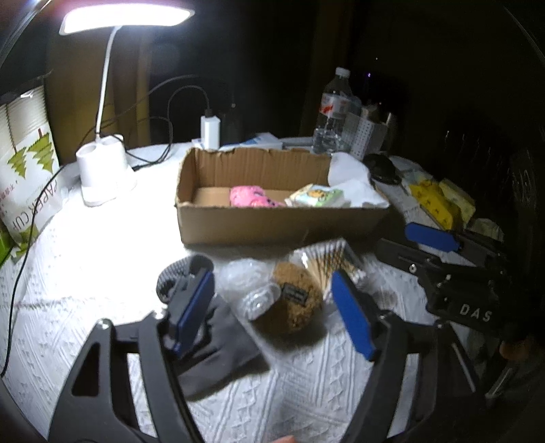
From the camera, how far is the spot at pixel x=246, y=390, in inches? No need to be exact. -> ~5 inches
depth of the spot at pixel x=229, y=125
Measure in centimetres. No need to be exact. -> ~36 centimetres
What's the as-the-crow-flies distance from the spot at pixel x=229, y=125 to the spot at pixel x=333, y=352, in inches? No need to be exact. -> ~15 inches
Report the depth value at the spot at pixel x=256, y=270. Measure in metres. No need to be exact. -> ~0.16 metres
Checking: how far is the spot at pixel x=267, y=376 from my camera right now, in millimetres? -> ~141 millimetres
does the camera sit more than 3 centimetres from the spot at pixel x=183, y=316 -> yes
